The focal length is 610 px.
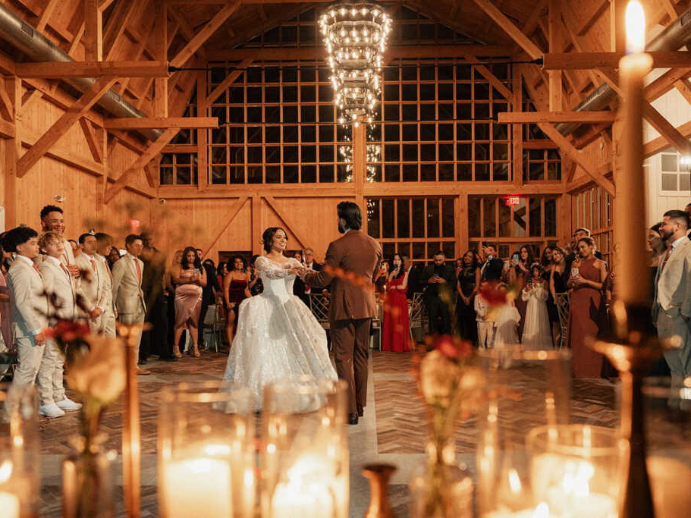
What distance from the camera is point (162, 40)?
1157 cm

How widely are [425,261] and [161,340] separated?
7.12 m

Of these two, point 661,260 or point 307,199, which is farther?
point 307,199

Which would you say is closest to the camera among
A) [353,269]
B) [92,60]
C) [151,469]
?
[151,469]

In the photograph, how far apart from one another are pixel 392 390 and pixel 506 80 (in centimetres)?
1040

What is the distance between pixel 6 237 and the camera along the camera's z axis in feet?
14.2

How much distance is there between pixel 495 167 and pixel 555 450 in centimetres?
1370

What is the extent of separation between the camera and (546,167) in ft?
44.6

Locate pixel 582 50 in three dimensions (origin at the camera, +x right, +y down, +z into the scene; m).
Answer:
(4.12, -3.63, 10.60)

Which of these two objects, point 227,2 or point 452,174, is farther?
point 452,174

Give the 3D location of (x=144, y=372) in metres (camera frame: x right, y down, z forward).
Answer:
(-2.16, 1.22, 6.54)

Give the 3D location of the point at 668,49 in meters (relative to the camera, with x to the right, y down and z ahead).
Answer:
(4.02, -2.60, 7.58)

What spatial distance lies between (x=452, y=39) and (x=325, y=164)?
4127 mm

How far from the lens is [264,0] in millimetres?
10783

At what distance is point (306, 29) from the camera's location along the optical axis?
14.1 metres

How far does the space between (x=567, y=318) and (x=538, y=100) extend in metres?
8.04

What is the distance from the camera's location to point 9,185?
8.12m

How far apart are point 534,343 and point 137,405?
7450 millimetres

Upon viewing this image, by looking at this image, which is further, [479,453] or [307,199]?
[307,199]

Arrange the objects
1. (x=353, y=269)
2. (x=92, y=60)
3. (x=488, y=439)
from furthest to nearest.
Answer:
(x=92, y=60) > (x=353, y=269) > (x=488, y=439)

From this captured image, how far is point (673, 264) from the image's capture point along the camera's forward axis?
4.20 meters

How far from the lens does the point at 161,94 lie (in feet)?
37.4

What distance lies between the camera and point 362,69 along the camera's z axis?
577cm
